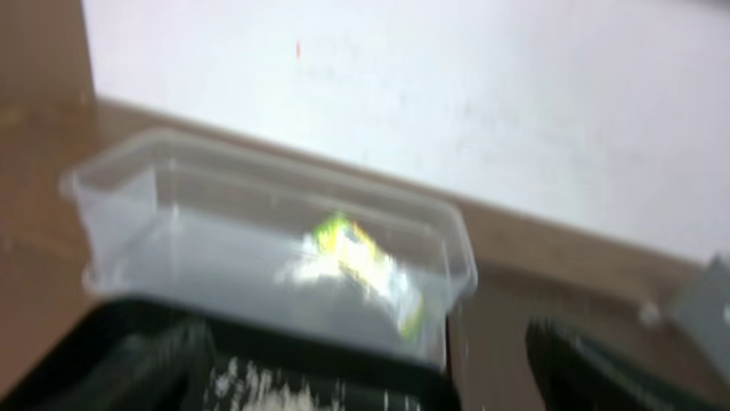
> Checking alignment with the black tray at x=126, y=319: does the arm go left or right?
That's left.
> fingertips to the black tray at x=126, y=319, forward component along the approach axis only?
The black tray at x=126, y=319 is 14 cm ahead.
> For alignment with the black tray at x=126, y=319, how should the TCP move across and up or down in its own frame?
Move the gripper 18 cm left and 13 cm down.
